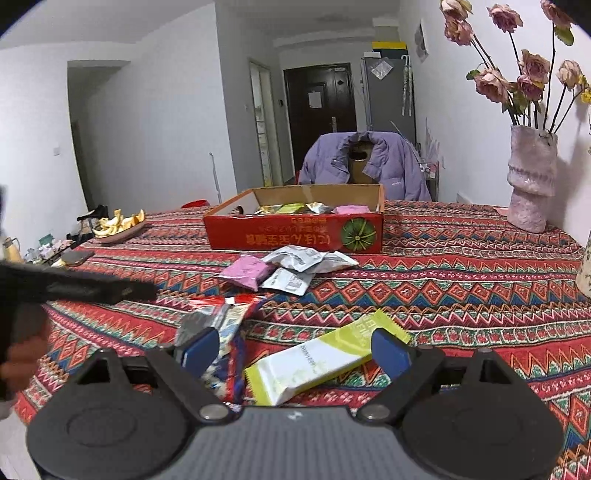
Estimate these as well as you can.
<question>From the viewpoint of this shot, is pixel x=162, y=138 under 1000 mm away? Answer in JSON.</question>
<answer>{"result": false}</answer>
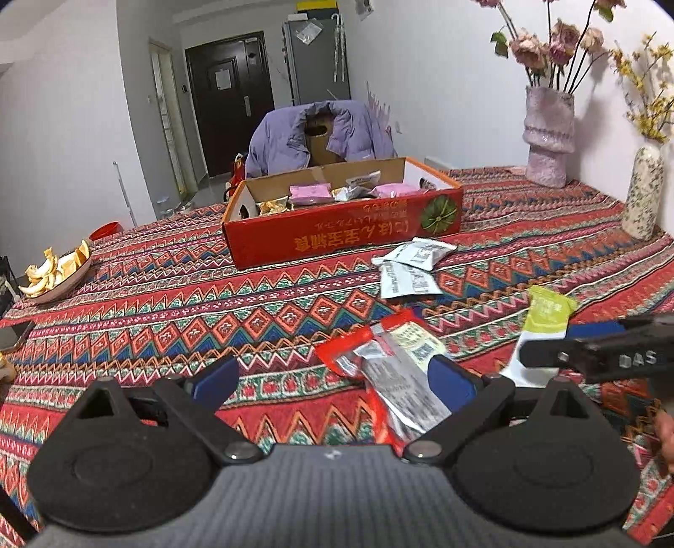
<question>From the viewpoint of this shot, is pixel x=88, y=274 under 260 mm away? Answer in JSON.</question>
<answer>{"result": false}</answer>
